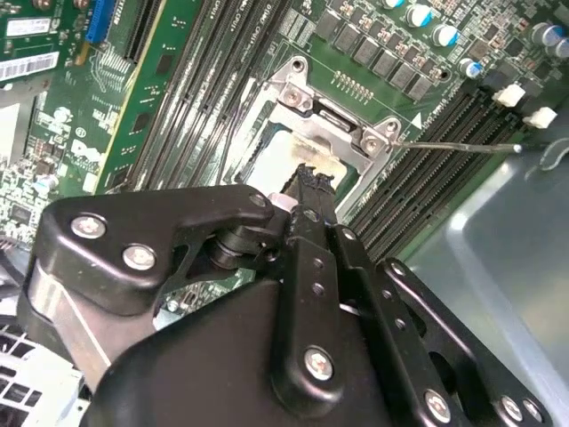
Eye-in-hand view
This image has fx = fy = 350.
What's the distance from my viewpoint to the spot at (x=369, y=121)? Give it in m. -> Around 0.178 m
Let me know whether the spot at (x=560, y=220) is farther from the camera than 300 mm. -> Nope
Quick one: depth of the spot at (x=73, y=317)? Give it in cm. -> Around 6.4 cm
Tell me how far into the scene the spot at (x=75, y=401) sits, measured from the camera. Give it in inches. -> Around 9.3 in
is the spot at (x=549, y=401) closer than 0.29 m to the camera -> Yep
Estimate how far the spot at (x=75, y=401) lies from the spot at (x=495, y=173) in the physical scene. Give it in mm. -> Around 301 mm
